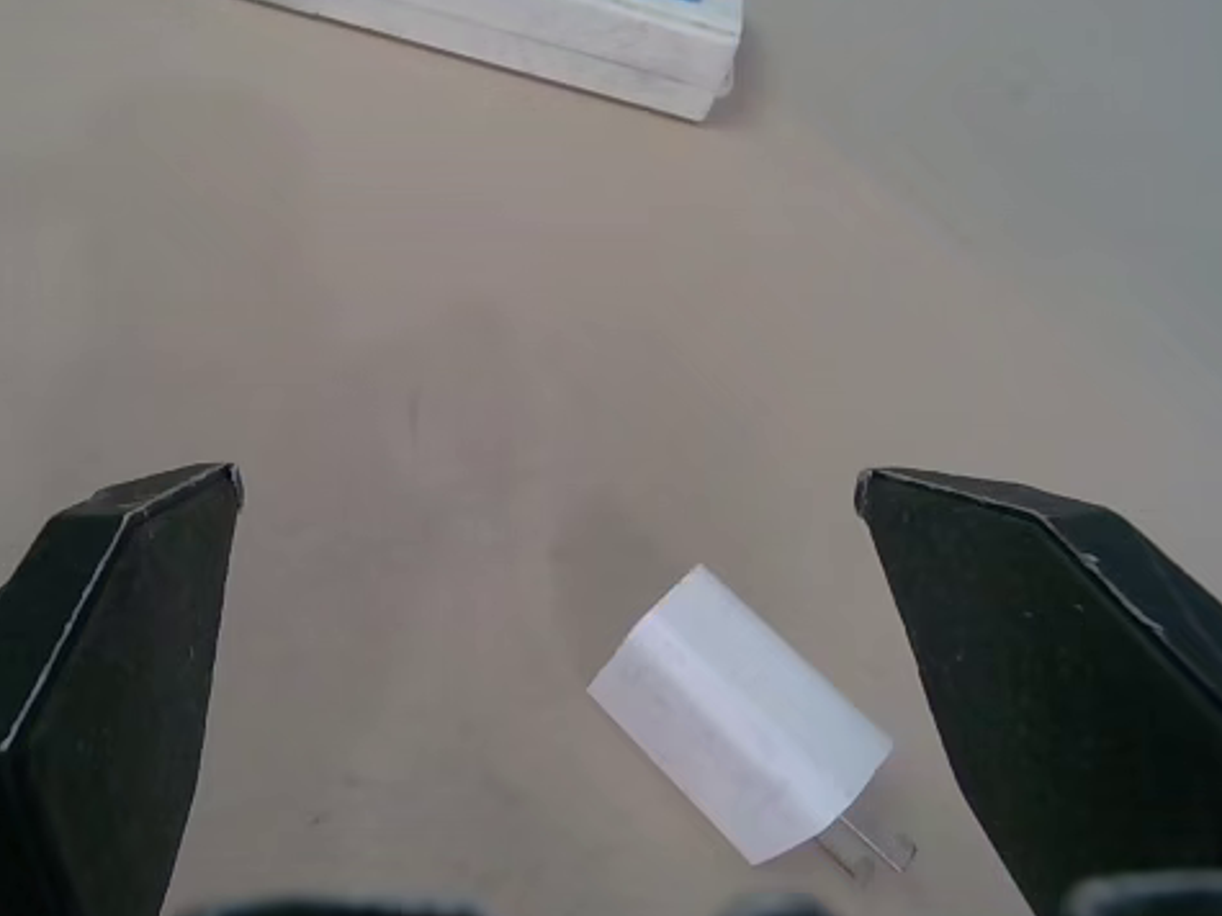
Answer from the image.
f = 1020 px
The breadth of the white charger @ [742, 716] is about 5.0 cm.
